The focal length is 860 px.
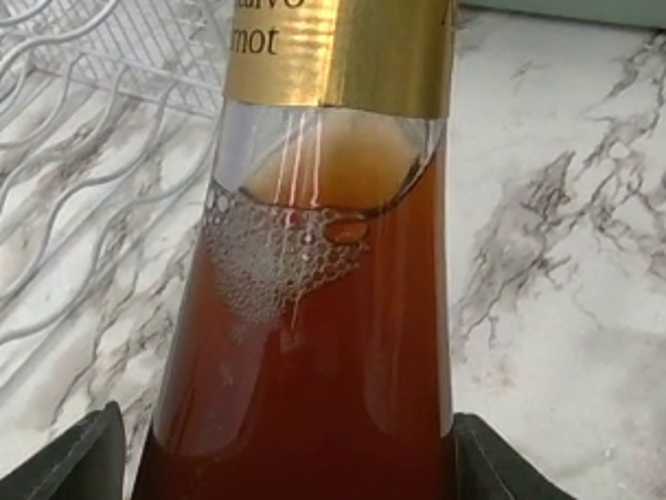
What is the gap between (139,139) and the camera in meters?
0.49

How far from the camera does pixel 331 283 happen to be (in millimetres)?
104

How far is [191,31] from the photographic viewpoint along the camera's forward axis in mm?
556

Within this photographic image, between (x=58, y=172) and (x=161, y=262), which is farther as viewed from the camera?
(x=58, y=172)

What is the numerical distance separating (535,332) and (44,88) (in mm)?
367

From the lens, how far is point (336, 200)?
0.339ft

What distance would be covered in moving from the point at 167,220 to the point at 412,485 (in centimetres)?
35.1

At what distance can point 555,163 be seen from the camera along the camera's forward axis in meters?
0.40

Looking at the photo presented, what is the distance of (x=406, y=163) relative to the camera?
10.6 cm

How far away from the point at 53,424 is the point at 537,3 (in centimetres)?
32.0

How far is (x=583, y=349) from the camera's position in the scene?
13.03 inches

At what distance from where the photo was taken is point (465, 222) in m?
0.39

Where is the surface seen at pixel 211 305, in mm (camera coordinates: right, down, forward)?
(-15, 7, 109)

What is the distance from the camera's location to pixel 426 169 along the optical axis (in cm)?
10.8

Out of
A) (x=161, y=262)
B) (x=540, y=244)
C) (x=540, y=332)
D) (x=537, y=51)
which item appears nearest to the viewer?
(x=540, y=332)

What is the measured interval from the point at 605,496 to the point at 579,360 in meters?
0.06

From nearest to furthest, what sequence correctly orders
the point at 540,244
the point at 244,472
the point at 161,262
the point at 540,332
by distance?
1. the point at 244,472
2. the point at 540,332
3. the point at 540,244
4. the point at 161,262

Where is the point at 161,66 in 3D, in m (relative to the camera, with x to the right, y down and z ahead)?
(-0.106, -0.112, 0.538)

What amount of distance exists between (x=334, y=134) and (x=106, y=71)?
47.8 centimetres

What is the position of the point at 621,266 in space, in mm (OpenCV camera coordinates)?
(118, 7, 353)

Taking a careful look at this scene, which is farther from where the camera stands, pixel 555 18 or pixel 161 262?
pixel 555 18

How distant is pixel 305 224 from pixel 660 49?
0.38 meters

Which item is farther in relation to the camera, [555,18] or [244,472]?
[555,18]
